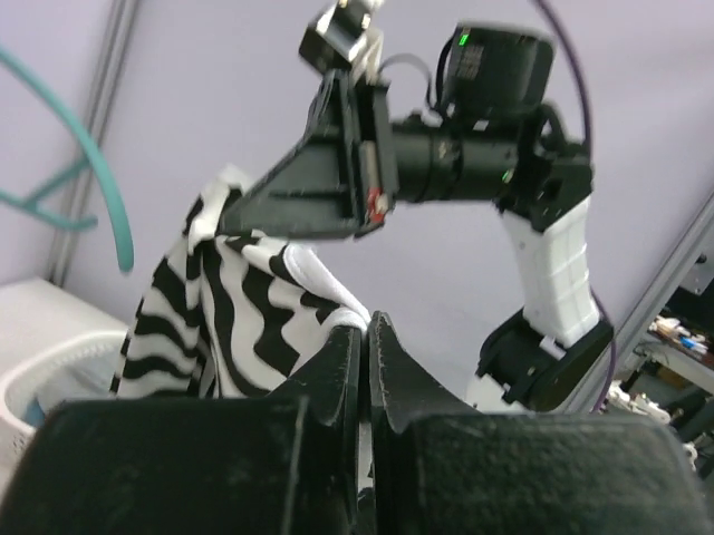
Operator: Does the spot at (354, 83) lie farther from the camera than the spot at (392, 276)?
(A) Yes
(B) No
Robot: (B) No
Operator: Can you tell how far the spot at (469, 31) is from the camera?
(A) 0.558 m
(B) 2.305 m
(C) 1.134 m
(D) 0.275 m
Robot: (D) 0.275 m
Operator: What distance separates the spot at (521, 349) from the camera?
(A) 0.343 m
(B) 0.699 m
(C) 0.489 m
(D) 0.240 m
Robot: (C) 0.489 m
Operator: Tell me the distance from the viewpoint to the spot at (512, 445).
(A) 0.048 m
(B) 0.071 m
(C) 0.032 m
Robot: (C) 0.032 m
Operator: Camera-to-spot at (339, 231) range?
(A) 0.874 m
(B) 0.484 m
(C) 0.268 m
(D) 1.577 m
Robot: (C) 0.268 m
